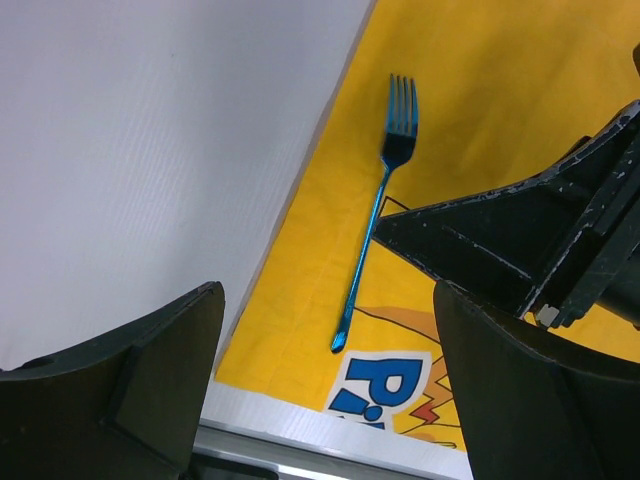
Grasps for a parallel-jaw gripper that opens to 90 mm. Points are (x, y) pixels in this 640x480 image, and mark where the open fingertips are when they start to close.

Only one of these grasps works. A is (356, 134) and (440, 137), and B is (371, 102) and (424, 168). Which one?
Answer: A

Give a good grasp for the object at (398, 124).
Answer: [[367, 135], [430, 138]]

